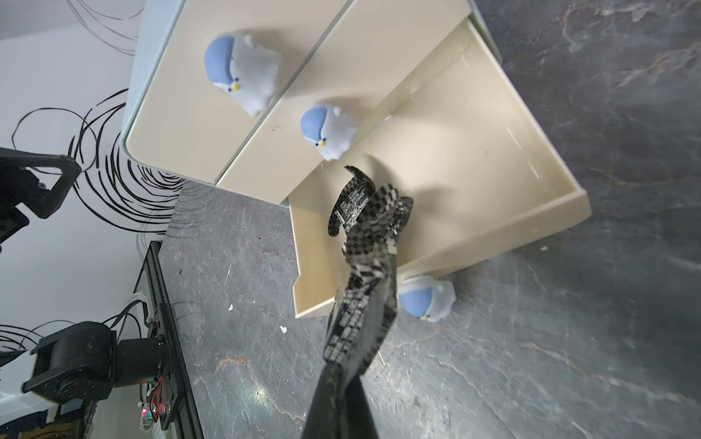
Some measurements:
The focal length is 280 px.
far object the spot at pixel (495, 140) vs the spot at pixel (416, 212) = the spot at pixel (416, 212)
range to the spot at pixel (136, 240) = 66 centimeters
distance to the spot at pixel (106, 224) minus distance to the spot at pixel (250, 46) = 49 centimeters
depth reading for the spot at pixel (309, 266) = 22 centimeters
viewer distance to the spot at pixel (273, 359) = 28 centimeters
